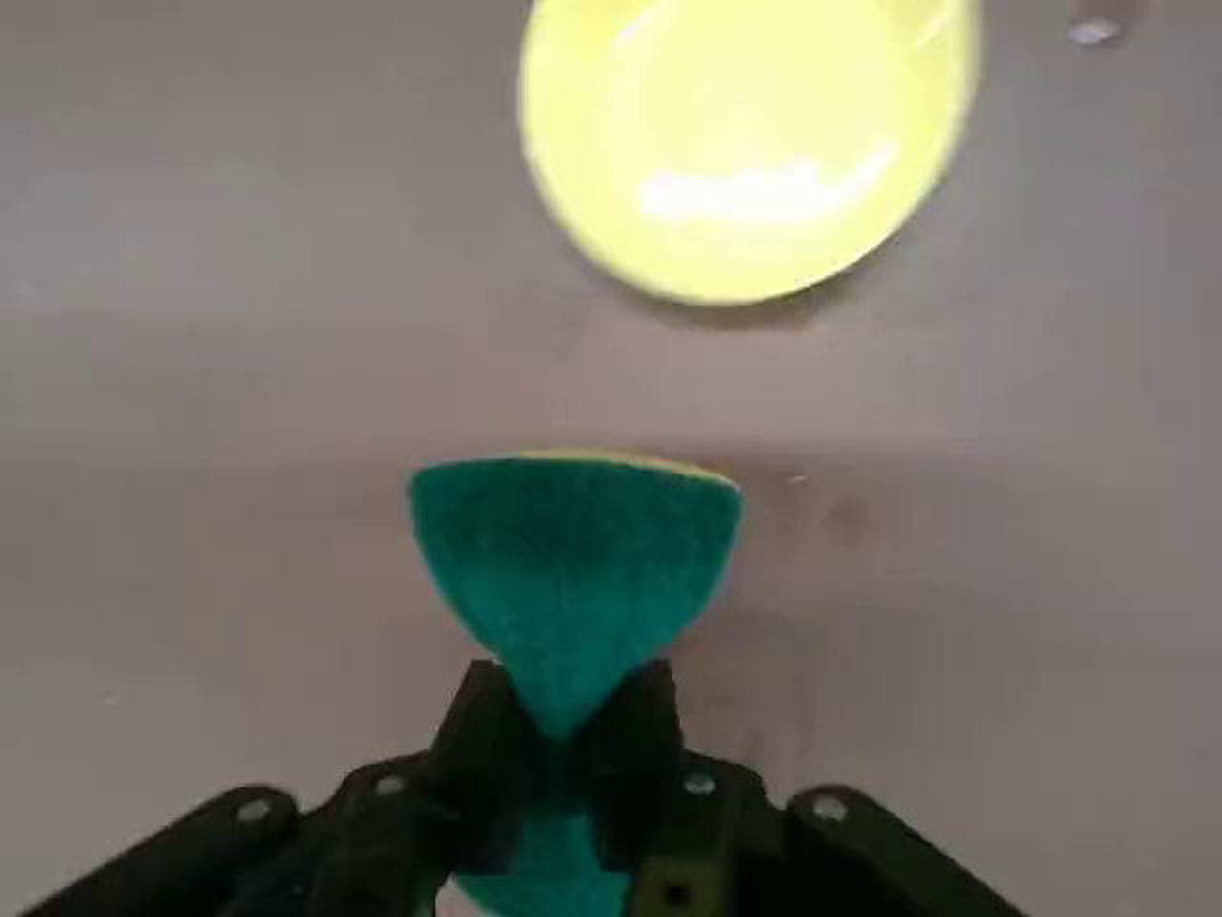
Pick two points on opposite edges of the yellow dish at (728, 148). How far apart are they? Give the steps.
Real size ≈ 11.3 cm
Opposite edges: (526, 152), (948, 152)
Apparent size = 948 − 526 = 422 px
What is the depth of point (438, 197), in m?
0.27
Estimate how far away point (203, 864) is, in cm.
8.5
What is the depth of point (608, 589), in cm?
13.0
